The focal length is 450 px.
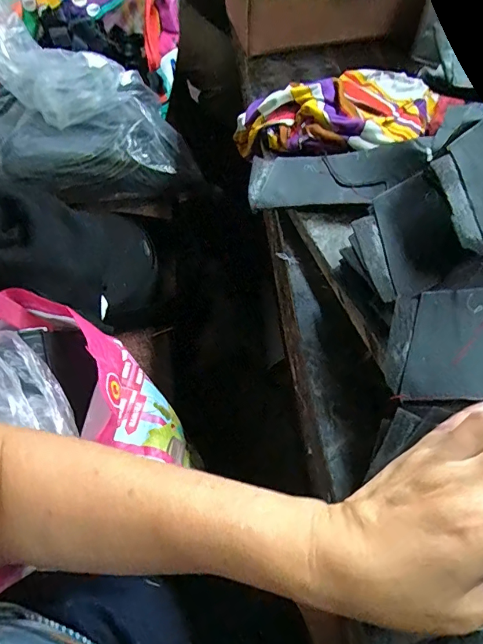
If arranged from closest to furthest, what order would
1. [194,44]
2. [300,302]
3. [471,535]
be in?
[471,535] → [300,302] → [194,44]

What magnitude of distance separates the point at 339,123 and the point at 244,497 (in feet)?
1.341

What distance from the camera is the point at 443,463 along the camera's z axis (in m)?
0.237

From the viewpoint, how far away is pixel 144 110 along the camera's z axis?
0.750 meters

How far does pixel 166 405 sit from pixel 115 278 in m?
0.219

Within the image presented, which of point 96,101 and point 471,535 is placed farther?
point 96,101

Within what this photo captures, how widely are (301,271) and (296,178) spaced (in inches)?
4.09

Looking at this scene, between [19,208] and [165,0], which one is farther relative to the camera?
[165,0]

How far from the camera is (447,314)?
0.312m

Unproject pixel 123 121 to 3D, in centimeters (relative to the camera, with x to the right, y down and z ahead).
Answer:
(-19.4, -33.1, 73.5)

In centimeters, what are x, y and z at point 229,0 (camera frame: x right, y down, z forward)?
(-1.8, -46.3, 64.1)

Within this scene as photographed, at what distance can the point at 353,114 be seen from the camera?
49.7 centimetres

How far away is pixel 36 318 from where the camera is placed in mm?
516

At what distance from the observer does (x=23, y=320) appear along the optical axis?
51.2 cm

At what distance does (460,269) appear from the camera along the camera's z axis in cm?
32.0

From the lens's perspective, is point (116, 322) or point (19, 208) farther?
point (116, 322)

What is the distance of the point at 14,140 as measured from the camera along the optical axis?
71.7 centimetres

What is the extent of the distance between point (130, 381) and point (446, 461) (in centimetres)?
34.6

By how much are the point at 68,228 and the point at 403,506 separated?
19.15 inches

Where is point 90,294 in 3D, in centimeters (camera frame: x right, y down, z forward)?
(-18.3, -3.3, 54.0)

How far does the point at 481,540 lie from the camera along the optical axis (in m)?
0.205

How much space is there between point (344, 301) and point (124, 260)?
0.373m

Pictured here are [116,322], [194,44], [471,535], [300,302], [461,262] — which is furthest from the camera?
[194,44]
